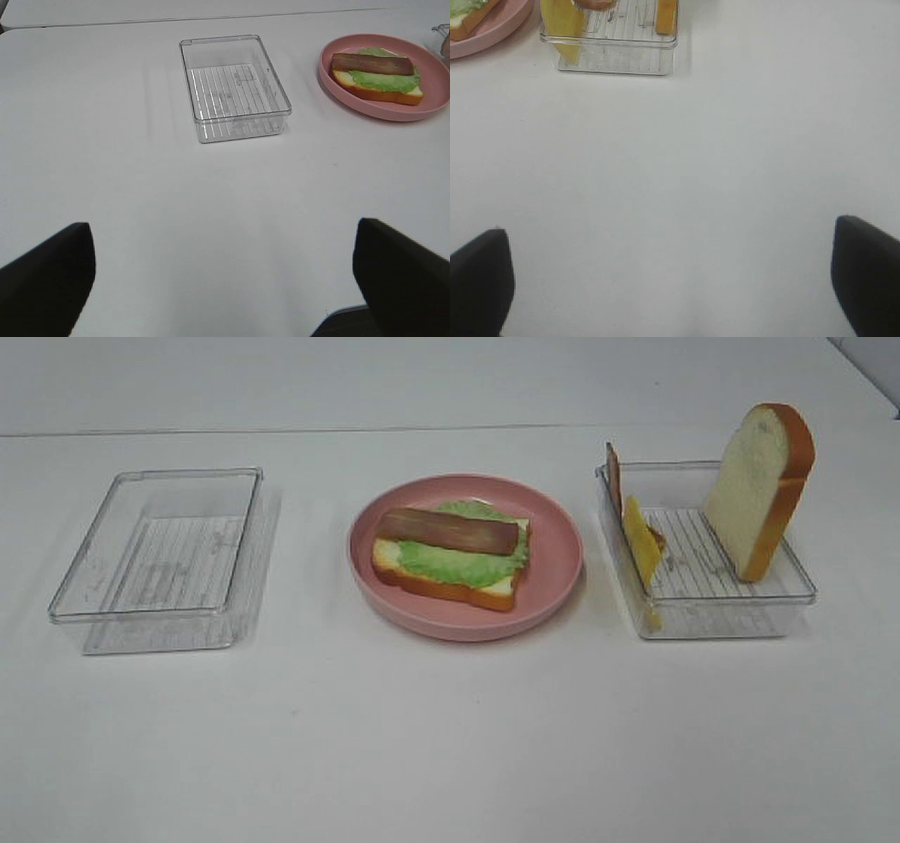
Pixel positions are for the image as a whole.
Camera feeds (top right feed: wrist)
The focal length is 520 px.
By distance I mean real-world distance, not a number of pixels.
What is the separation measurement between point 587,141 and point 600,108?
0.130 ft

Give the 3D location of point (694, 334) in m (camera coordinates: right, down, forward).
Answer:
(0.013, 0.109, 0.345)

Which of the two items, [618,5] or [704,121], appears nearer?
[704,121]

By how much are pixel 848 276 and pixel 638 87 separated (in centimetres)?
38.1

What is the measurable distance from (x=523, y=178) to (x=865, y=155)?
0.280 meters

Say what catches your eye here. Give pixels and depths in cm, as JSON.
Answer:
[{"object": "filled tray", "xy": [611, 57], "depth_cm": 46.9}]

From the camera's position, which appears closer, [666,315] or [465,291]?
[465,291]

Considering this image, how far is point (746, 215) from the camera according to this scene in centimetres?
40.0

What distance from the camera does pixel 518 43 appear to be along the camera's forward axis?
1.659 ft

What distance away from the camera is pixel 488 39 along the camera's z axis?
0.483 meters

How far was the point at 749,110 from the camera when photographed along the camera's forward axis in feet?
1.519

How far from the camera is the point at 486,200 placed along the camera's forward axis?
1.316ft

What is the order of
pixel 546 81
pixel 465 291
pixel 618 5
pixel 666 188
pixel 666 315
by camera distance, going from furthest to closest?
pixel 618 5 → pixel 546 81 → pixel 666 188 → pixel 666 315 → pixel 465 291

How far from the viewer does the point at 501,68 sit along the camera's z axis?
0.485m

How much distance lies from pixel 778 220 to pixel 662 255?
93 mm

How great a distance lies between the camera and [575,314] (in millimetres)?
352

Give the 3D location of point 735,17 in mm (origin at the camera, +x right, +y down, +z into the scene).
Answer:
(62, -156, 538)

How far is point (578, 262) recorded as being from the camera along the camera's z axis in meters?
0.374
